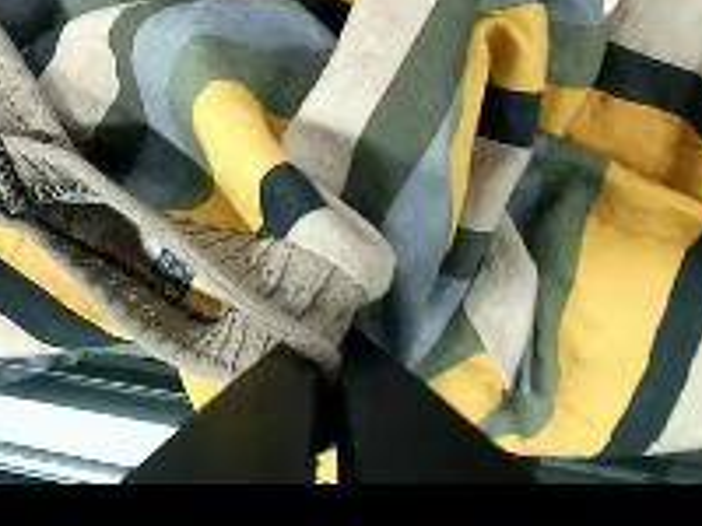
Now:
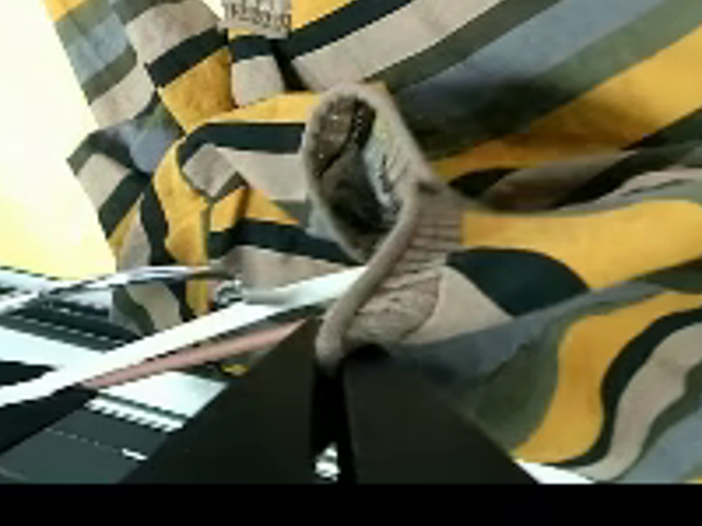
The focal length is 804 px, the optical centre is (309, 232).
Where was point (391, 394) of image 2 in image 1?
on the gripper
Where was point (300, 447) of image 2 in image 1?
on the gripper
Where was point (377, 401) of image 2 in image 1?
on the gripper
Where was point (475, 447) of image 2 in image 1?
on the gripper
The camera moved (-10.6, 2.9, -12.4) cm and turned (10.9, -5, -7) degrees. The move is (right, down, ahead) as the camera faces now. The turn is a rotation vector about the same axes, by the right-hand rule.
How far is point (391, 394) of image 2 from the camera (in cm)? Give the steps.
Match in image 1: it moves with the camera, so can't triangulate
Depth ≈ 15.0 cm
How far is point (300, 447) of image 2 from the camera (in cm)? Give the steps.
Match in image 1: it moves with the camera, so can't triangulate
Depth ≈ 12.9 cm
